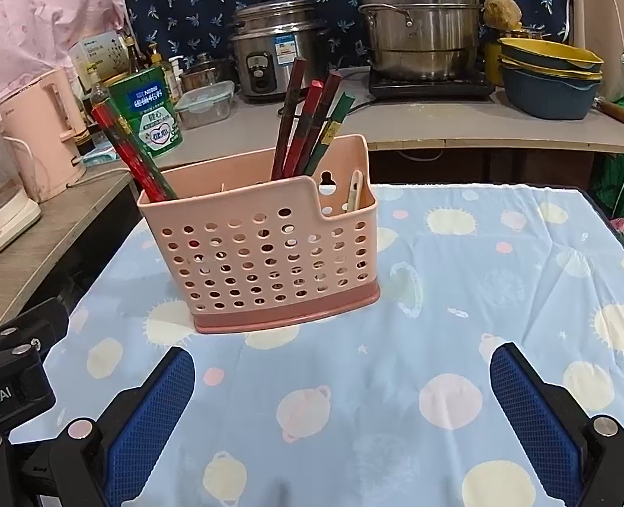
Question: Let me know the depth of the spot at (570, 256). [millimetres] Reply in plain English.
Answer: The range from the camera to the spot at (570, 256) is 340 mm.

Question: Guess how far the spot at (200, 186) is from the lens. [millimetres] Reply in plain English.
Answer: The spot at (200, 186) is at a depth of 312 mm.

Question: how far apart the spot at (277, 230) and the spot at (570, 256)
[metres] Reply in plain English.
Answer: A straight line from the spot at (277, 230) to the spot at (570, 256) would be 0.323 m long.

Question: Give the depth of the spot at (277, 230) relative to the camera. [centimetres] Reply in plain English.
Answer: The camera is separated from the spot at (277, 230) by 27.8 cm.

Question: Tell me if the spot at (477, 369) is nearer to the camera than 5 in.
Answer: No

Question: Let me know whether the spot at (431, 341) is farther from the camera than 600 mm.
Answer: No

